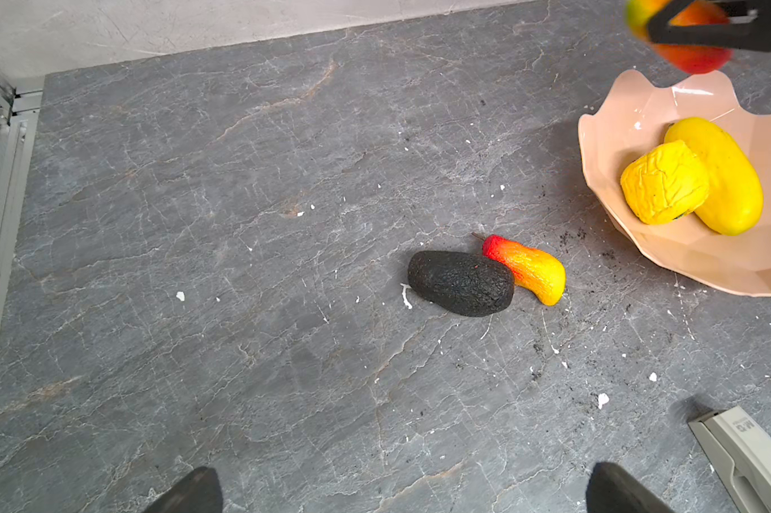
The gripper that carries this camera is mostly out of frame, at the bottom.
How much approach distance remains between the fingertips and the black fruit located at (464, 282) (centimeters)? 22.4
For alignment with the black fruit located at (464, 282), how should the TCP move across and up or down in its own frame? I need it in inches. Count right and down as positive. [2.1, 2.3]
